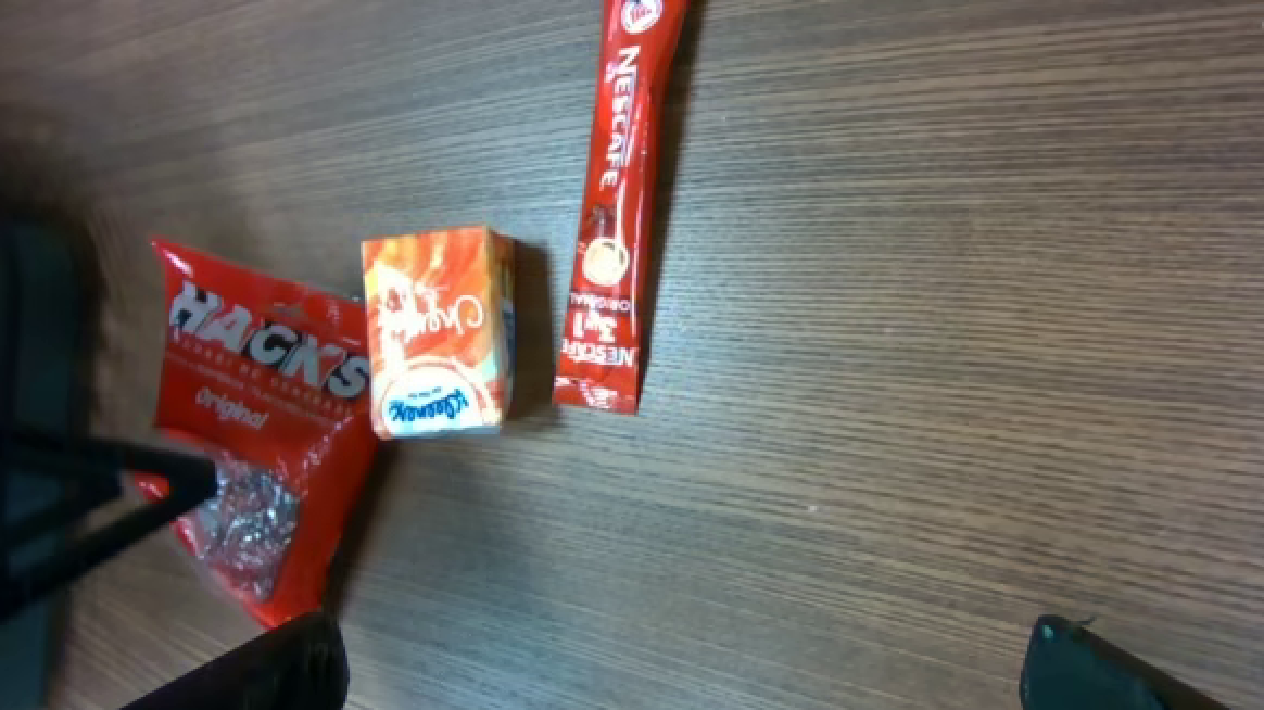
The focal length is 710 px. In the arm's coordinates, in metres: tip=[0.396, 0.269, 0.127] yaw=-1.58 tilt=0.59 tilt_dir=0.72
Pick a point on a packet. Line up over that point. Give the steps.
Packet: at (600, 346)
Going straight down, the gripper lands at: (865, 502)
Error right in the image ≈ -0.091 m
Error up in the image ≈ 0.050 m
Image right, in the arm's axes = (cos(yaw), sin(yaw)) = (cos(-1.58), sin(-1.58)) = (-0.009, -1.000)
Image up, in the arm's axes = (-sin(yaw), cos(yaw)) = (1.000, -0.009)
Move = error right × image right + error up × image up = -0.091 × (-0.009, -1.000) + 0.050 × (1.000, -0.009) = (0.051, 0.091) m
Goal = tip + move = (0.396, 0.269) + (0.051, 0.091) = (0.447, 0.360) m
Length of the move = √(0.051² + 0.091²) = 0.104 m
Lined up before moving (within 0.02 m)? 0.104 ≥ 0.02, so no
